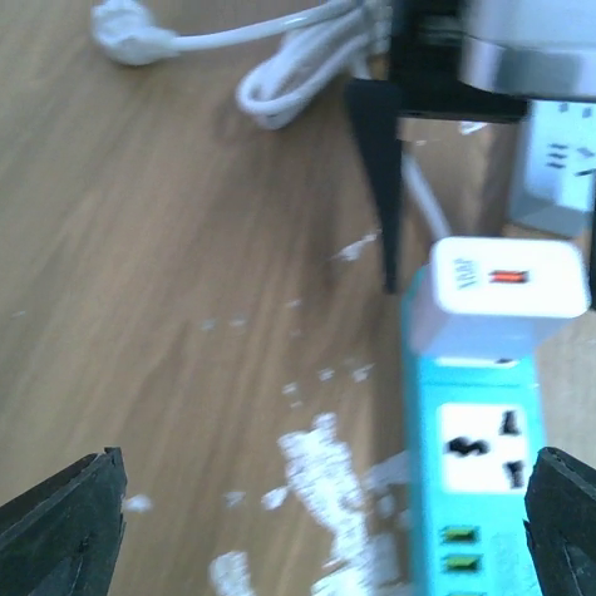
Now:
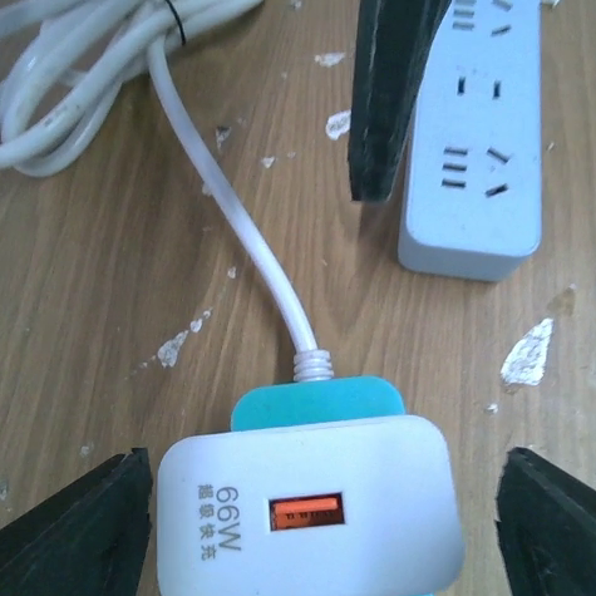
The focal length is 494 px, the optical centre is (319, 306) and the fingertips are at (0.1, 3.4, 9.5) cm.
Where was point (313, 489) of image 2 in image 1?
[513, 269]
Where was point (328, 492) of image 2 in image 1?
[521, 270]
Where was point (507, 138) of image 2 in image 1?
[592, 143]
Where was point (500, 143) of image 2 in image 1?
[587, 145]
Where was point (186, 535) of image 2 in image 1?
[449, 278]
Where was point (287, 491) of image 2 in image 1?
[500, 267]
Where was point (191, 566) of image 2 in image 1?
[452, 290]
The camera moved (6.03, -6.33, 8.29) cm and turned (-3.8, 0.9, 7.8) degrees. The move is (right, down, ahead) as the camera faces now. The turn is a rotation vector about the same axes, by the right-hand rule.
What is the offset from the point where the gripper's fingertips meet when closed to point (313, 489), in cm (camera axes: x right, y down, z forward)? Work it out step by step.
Match in image 1: (513, 269)
Lens distortion: small
Corrected for the turn = (513, 269) rotated by (3.8, -0.9, -7.8) degrees = (497, 211)
Disparity in y = 211 - 489 = -278 px
Pixels from centre = 211 - 306 = -95 px
Depth = (focal length * move down - pixels from centre * move ahead) / disparity = (494 * (-6.33) - (-95) * 8.29) / (-278) = (-3127.02 - (-787.55)) / (-278) = -2339.47 / (-278) = 8.4 cm
Right of the camera = (x - centre x) * depth / focal length = (313 - 319) * 8.4 / 494 = -0.1 cm
Down from the camera = (y - centre y) * depth / focal length = (489 - 306) * 8.4 / 494 = 3.1 cm
Offset = (right, down, depth) - fingertips = (-0.1, 3.1, 8.4) - (0.1, 3.4, 9.5) = (-0.2, -0.3, -1.1) cm
If I closed now, would that point be between the fingertips? yes
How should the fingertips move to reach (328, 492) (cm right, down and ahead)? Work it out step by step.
Match in image 1: (521, 270)
Lens distortion: small
Corrected for the turn = (521, 270) rotated by (3.8, -0.9, -7.8) degrees = (505, 211)
Disparity in y = 211 - 492 = -281 px
Pixels from centre = 211 - 306 = -95 px
Depth = (focal length * move down - pixels from centre * move ahead) / disparity = (494 * (-6.33) - (-95) * 8.29) / (-281) = (-3127.02 - (-787.55)) / (-281) = -2339.47 / (-281) = 8.3 cm
Right of the camera = (x - centre x) * depth / focal length = (328 - 319) * 8.3 / 494 = 0.2 cm
Down from the camera = (y - centre y) * depth / focal length = (492 - 306) * 8.3 / 494 = 3.1 cm
Offset = (right, down, depth) - fingertips = (0.2, 3.1, 8.3) - (0.1, 3.4, 9.5) = (0.1, -0.3, -1.2) cm
If I closed now, would that point be between the fingertips? yes
